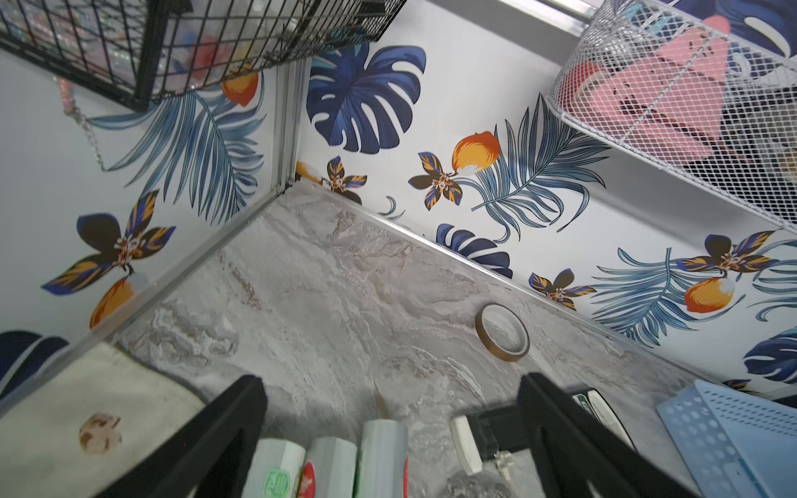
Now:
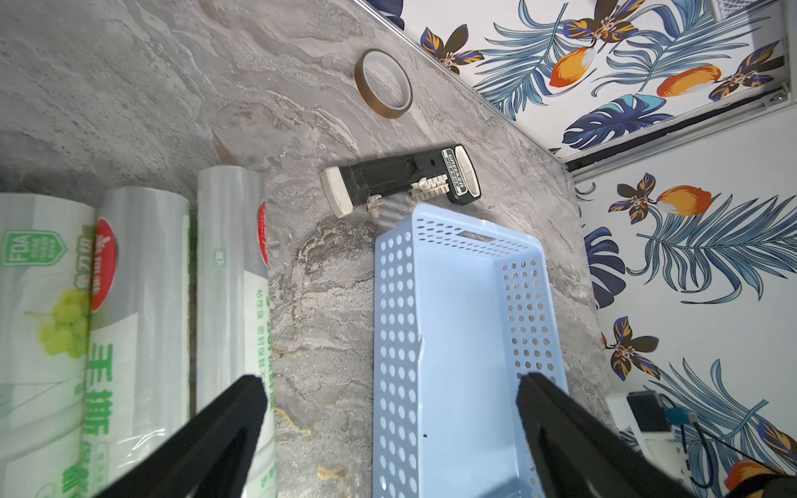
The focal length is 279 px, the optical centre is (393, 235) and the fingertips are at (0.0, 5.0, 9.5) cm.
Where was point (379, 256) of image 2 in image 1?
out of view
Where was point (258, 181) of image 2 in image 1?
[405, 434]
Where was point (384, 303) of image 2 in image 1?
out of view
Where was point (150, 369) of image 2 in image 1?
out of view
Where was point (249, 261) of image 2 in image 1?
out of view
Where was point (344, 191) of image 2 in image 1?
[473, 445]
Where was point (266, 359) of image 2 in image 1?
out of view
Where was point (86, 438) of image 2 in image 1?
out of view
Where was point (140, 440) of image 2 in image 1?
out of view
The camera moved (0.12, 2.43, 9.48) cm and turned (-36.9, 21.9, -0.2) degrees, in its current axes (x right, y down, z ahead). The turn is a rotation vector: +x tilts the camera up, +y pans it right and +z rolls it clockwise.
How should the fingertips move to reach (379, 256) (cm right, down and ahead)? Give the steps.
Match in image 1: out of view, so can't triangulate
Depth by eye ≈ 31.8 cm
Right of the camera = (x - centre x) × depth / focal length = (379 - 393) × 31.8 / 279 = -1.6 cm
Down from the camera = (y - centre y) × depth / focal length = (256 - 235) × 31.8 / 279 = 2.4 cm
Offset = (right, down, depth) - fingertips = (-1.6, 2.4, 31.8) - (0.0, 5.0, 9.5) = (-1.6, -2.6, 22.3) cm
Between the fingers? no
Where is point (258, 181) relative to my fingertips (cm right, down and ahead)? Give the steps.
Match in image 1: (405, 434)
Lens distortion: small, but non-square pixels can throw off triangulation
Depth by eye ≈ 22.7 cm
Right of the camera ≈ -10.9 cm
Down from the camera ≈ -4.0 cm
Offset = (right, down, depth) - fingertips = (-10.9, -4.0, 22.7) - (0.0, 5.0, 9.5) = (-10.9, -9.0, 13.2) cm
Between the fingers? no
